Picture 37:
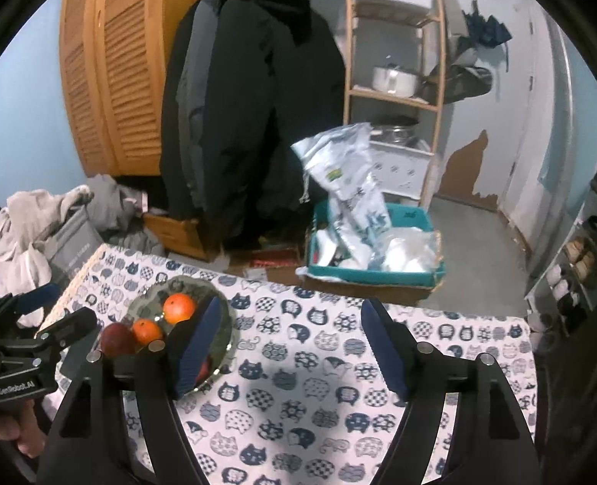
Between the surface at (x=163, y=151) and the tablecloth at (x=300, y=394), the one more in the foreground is the tablecloth at (x=300, y=394).
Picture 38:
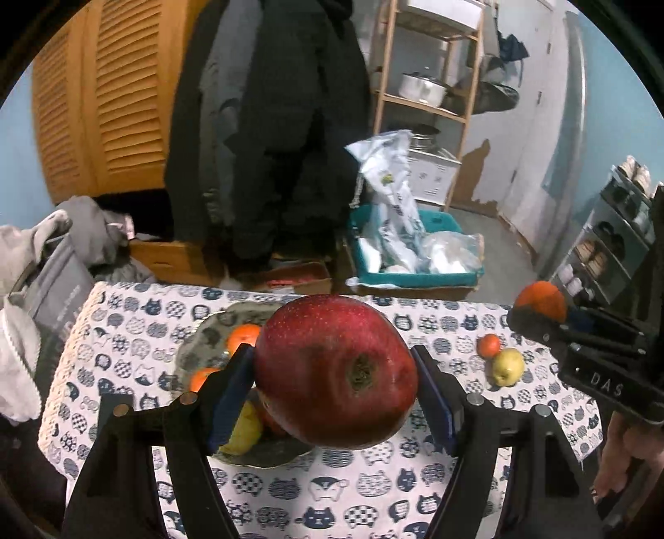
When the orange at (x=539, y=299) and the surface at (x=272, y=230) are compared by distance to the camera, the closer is the orange at (x=539, y=299).
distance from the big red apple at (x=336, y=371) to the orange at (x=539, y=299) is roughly 5.9 inches
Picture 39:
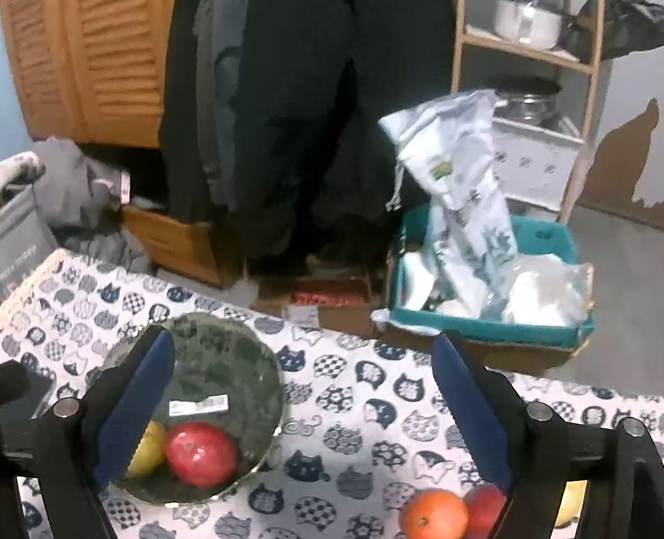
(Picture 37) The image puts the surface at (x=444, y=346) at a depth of 14.0 inches.
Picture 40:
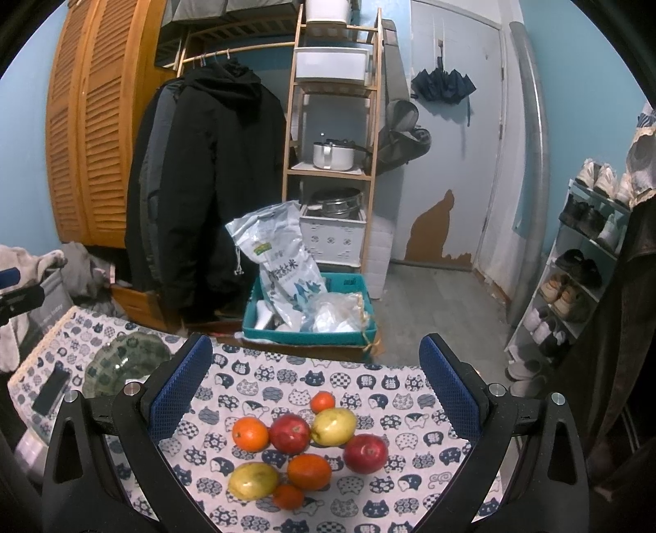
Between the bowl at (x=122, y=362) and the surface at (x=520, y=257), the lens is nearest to the bowl at (x=122, y=362).
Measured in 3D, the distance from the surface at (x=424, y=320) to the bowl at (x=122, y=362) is 50.9 inches.
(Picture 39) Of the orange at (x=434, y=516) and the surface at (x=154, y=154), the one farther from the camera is the surface at (x=154, y=154).
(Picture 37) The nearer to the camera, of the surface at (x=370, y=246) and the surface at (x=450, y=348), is the surface at (x=450, y=348).
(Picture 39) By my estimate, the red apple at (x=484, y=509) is 11.0 inches from the camera.
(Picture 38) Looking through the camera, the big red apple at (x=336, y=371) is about 3.1 inches away.
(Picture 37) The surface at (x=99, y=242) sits 21.8 inches from the camera.
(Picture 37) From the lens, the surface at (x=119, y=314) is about 15.9 inches away.
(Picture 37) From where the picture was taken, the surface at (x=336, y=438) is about 10.2 inches away.
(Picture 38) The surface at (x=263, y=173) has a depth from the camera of 18.1 inches.
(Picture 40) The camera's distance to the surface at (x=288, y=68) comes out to 33.7 inches.
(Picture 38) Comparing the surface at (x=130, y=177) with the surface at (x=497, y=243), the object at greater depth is the surface at (x=497, y=243).
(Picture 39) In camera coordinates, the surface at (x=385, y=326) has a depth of 22.9 inches.
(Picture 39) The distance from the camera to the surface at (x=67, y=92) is 28.3 inches.
